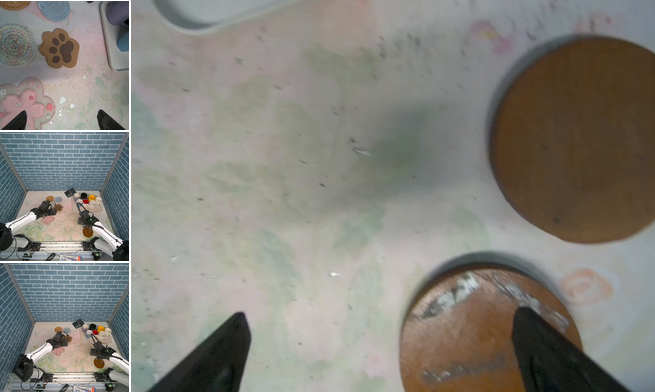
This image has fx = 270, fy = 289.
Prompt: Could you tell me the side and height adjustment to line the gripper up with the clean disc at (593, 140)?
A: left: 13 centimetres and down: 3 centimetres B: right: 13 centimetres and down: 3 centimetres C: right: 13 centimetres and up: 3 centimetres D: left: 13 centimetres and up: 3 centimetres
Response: C: right: 13 centimetres and up: 3 centimetres

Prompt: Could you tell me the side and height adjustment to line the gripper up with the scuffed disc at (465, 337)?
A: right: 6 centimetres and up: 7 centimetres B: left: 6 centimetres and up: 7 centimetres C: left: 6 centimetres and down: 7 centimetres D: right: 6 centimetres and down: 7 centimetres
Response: D: right: 6 centimetres and down: 7 centimetres

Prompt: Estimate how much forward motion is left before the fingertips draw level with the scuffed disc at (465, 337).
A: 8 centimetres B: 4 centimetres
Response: B: 4 centimetres

